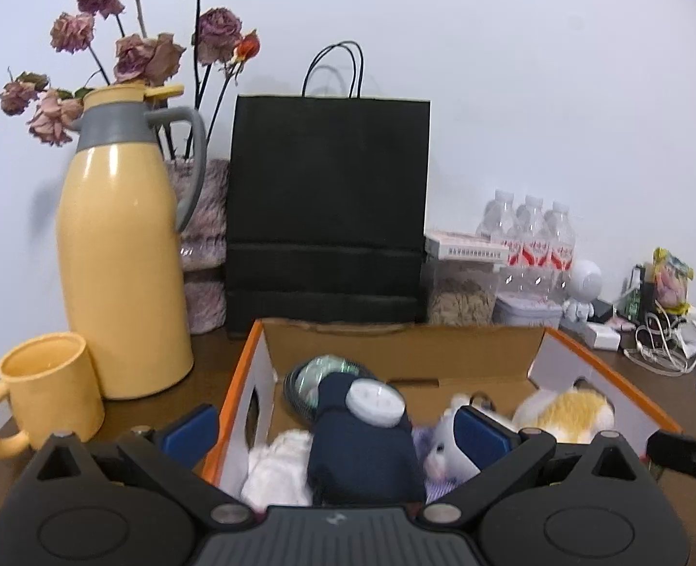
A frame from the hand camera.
From the lens, the point at column 369, row 393 is about 0.24 m away.
The z-distance from the camera to the point at column 273, row 218 is 0.45 m.
Relative to the camera, the point at column 505, row 306 is deeper than the point at column 141, row 75 by 0.20 m.
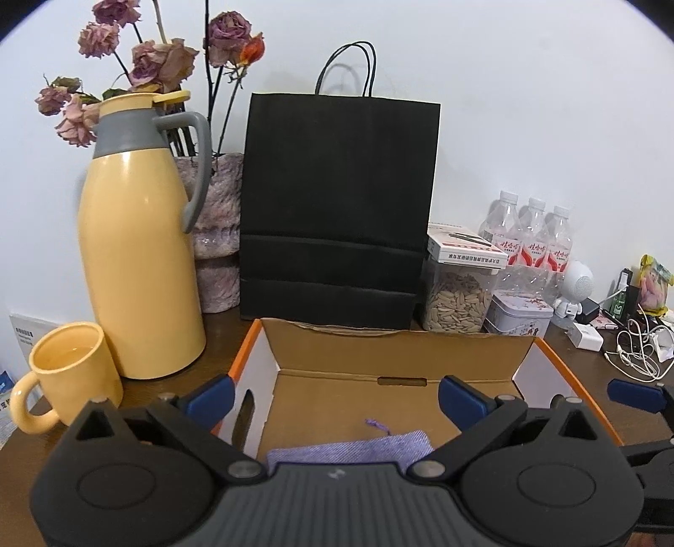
From the lens, the point at column 492, row 69 is about 0.37 m away.
The z-distance from the camera to the point at column 305, row 224 is 0.41 m.
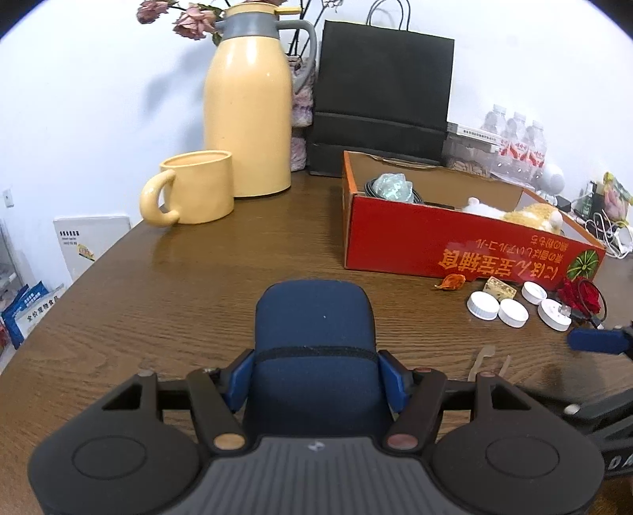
From the lens, the point at column 560, row 357 is about 0.18 m away.
The z-distance from the camera to the point at column 312, row 226 is 0.34 m.
